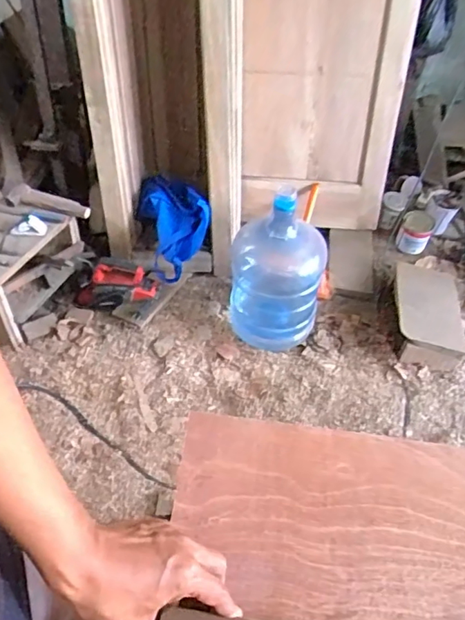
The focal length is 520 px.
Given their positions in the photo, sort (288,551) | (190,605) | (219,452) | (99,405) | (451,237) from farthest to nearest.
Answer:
(451,237) → (99,405) → (219,452) → (288,551) → (190,605)

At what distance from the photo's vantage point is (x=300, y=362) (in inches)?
63.32

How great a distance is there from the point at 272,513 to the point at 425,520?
6.14 inches

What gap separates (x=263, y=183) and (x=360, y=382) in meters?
0.778

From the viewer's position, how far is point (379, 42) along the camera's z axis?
1.286 metres

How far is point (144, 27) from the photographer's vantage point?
1898 millimetres

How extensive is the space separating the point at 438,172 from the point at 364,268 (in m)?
0.515

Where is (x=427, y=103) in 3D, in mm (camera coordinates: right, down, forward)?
(650, -688, 1746)

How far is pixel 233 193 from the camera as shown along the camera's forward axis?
1.775m

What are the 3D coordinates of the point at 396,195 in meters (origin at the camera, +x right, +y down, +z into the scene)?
(0.584, -0.406, 1.859)

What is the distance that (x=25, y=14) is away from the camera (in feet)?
6.040

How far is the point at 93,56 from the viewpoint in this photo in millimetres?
1504

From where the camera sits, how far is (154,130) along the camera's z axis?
7.012ft

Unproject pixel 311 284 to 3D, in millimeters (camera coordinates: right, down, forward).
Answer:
(222, -73, 1463)

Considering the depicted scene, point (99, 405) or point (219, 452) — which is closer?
point (219, 452)

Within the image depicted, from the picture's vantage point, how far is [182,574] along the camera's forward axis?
406 mm

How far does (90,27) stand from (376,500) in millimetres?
1479

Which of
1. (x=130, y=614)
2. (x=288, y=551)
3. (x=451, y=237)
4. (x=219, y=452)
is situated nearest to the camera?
(x=130, y=614)

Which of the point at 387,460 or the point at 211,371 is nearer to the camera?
the point at 387,460

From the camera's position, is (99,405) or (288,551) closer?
(288,551)

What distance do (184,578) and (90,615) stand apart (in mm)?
73

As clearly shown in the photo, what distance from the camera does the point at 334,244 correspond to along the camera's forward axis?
1835 millimetres

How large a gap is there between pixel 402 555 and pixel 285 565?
11.5cm
